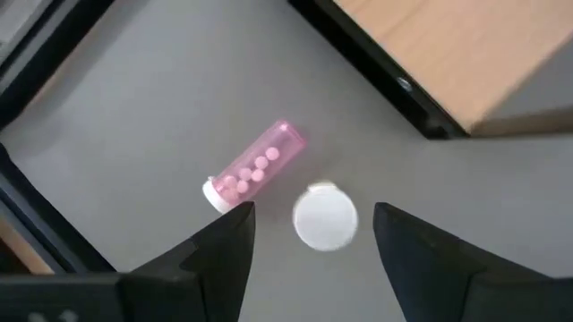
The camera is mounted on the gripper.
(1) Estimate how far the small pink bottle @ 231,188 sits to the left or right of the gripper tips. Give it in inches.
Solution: left: 1.7 inches
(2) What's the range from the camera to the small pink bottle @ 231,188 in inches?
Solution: approximately 6.8 inches
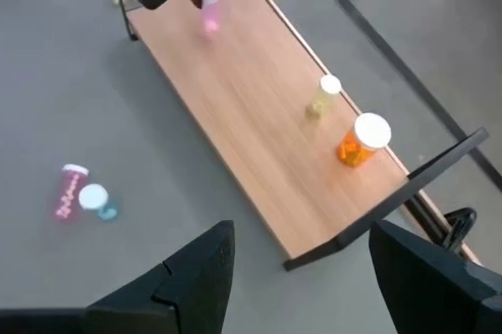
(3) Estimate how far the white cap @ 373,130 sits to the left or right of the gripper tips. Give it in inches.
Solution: right: 3.7 inches
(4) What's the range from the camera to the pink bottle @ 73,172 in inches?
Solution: approximately 15.2 inches
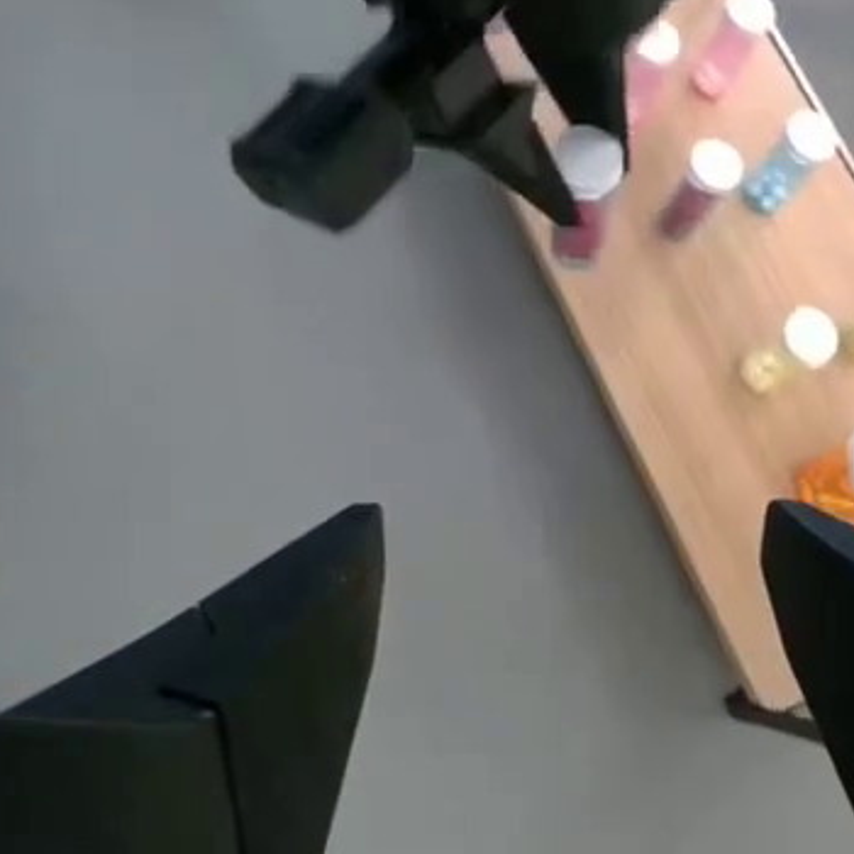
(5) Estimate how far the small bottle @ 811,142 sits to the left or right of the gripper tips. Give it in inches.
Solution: right: 5.4 inches
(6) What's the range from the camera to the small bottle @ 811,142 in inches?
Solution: approximately 15.5 inches
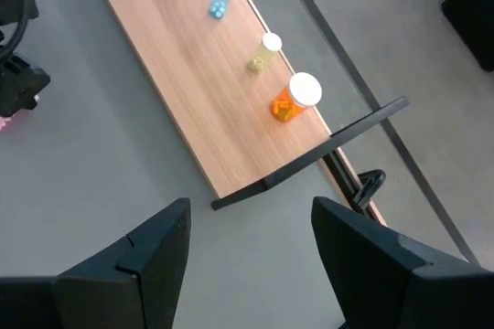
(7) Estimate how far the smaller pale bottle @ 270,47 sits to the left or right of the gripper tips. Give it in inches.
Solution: right: 1.5 inches
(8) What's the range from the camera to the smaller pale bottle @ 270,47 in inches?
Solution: approximately 14.7 inches
